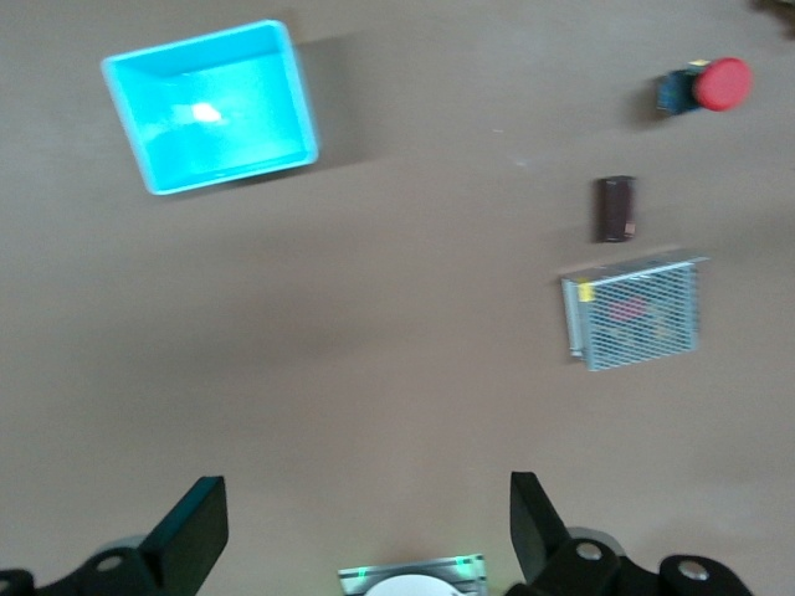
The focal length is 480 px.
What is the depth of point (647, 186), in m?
0.471
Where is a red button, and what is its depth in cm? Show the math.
Pixel: (722, 87)
Edge pixels: (706, 69), (742, 100)
Size in the image = √((742 − 706)² + (100 − 69)²) = 48 px
Physical size ≈ 3.9 cm
Depth = focal length × physical size / size in the image = 480 × 3.9 / 48 = 39.0 cm
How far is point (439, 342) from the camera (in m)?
0.527
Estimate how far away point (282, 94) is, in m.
0.444
